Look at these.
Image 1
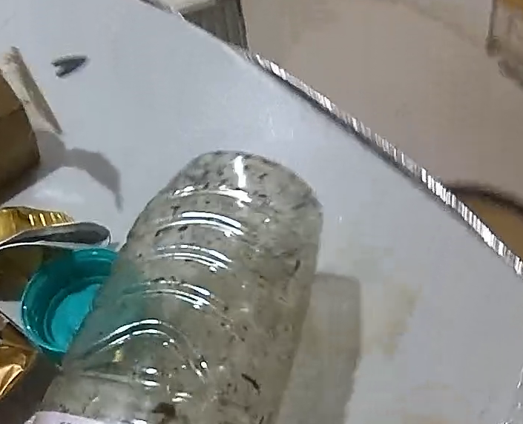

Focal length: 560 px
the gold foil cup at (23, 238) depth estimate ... 21.5cm
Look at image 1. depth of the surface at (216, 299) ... 13.7cm
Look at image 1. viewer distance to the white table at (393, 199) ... 25.5cm
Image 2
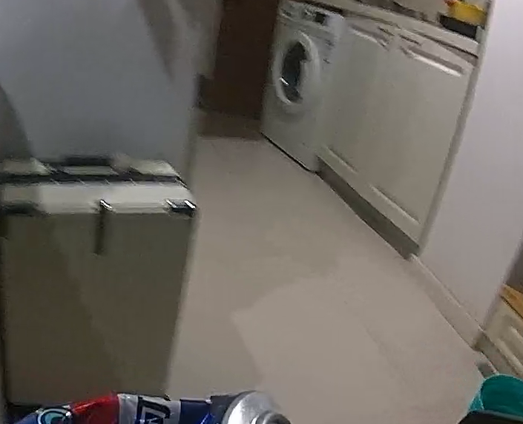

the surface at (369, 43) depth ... 231.4cm
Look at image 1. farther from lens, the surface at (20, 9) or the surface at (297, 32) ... The surface at (297, 32)
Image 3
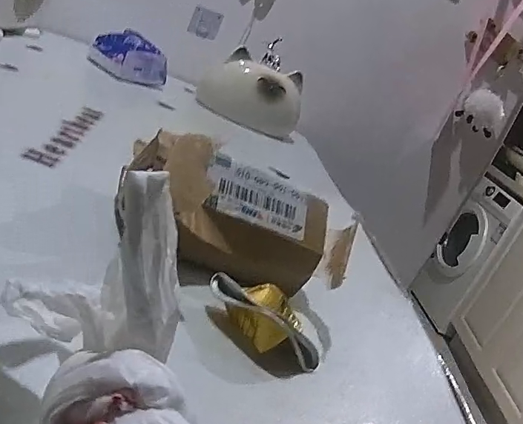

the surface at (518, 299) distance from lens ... 235.0cm
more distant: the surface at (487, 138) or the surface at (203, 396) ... The surface at (487, 138)
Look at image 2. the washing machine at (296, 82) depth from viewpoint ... 286.0cm
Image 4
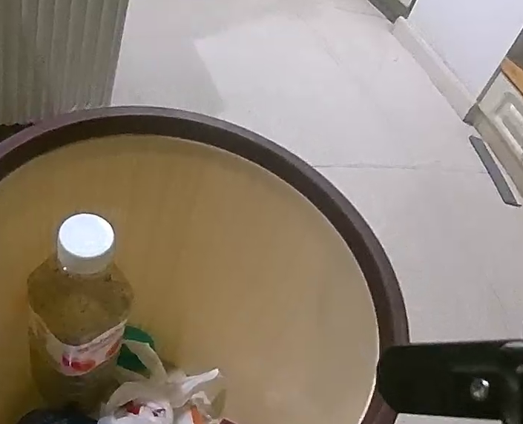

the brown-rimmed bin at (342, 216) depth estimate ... 32.5cm
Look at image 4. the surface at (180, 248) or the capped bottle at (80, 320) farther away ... The surface at (180, 248)
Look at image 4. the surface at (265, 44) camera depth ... 147.0cm
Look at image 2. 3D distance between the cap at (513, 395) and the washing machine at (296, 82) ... 276.4cm
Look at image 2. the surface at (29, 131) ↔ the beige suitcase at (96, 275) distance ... 32.1cm
